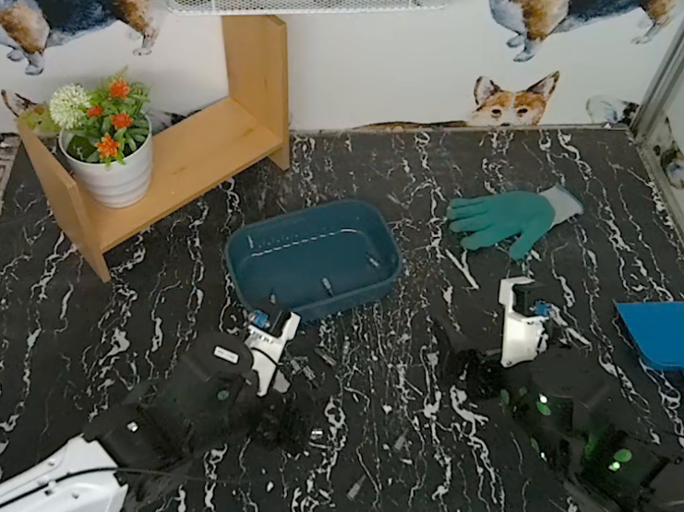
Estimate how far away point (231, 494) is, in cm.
84.7
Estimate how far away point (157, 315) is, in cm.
101.1
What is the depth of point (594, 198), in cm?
114.9
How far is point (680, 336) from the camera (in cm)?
97.0
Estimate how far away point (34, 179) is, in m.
1.04
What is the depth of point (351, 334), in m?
0.98
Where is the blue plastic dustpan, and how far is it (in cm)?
(679, 333), 97.4 cm
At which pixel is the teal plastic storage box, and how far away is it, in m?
(286, 266), 1.076 m
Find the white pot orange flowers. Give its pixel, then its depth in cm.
(105, 140), 94.5 cm
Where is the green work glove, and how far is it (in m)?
(526, 218), 1.104 m
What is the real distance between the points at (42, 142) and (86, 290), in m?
0.24
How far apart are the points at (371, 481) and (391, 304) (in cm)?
25.7
